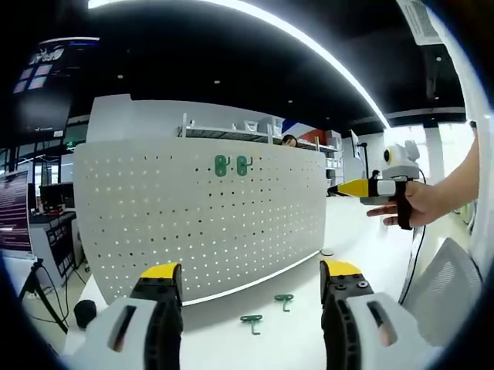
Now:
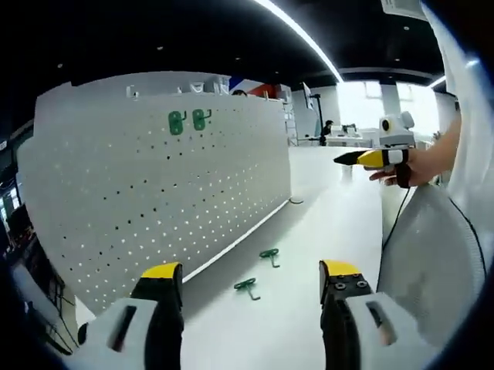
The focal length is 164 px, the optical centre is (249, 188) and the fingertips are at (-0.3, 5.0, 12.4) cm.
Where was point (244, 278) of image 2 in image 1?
[252, 313]
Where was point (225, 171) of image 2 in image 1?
[260, 215]
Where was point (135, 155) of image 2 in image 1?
[180, 185]
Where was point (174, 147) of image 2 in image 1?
[216, 187]
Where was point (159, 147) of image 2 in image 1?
[203, 184]
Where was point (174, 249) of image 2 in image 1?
[197, 272]
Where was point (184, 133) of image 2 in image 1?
[226, 176]
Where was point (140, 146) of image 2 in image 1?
[185, 179]
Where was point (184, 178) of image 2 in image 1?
[221, 215]
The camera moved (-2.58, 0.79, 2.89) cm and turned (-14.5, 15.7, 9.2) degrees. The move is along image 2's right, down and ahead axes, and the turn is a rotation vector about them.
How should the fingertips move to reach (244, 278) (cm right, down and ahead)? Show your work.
Match in image 1: (252, 313)
Lens distortion: too large to triangulate
Depth ≈ 30.1 cm
Right of the camera ≈ -0.9 cm
Down from the camera ≈ 18.7 cm
Offset = (right, down, depth) - fingertips = (-0.9, 18.7, 30.1) - (-0.3, 5.0, 12.4) = (-0.6, 13.7, 17.7) cm
Between the fingers? no
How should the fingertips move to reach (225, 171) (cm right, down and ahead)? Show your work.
Match in image 1: (260, 215)
Lens distortion: too large to triangulate
Depth ≈ 35.9 cm
Right of the camera = (x - centre x) · depth / focal length = (225 - 249) · 35.9 / 164 = -5.3 cm
Down from the camera = (y - centre y) · depth / focal length = (171 - 188) · 35.9 / 164 = -3.7 cm
Offset = (right, down, depth) - fingertips = (-5.3, -3.7, 35.9) - (-0.3, 5.0, 12.4) = (-5.0, -8.7, 23.5) cm
Between the fingers? no
